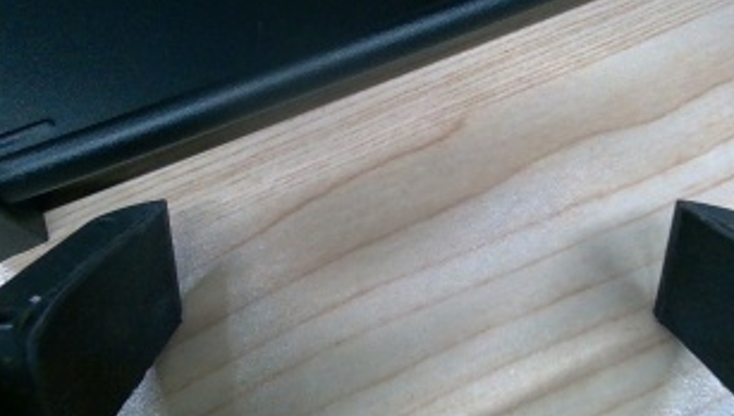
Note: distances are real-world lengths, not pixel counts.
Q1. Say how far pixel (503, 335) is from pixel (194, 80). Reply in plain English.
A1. About 9.8 centimeters apart.

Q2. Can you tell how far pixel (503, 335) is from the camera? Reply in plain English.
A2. Roughly 12.2 centimeters from the viewpoint.

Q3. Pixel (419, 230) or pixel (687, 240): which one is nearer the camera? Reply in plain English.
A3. Pixel (687, 240) is closer to the camera.

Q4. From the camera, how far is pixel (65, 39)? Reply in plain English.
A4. Its depth is about 13.6 centimeters.

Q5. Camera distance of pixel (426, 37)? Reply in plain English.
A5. Close to 13.6 centimeters.

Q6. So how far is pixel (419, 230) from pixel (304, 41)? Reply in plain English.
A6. My estimate is 5.7 centimeters.

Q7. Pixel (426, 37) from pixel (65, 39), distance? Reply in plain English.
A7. Just about 9.6 centimeters.

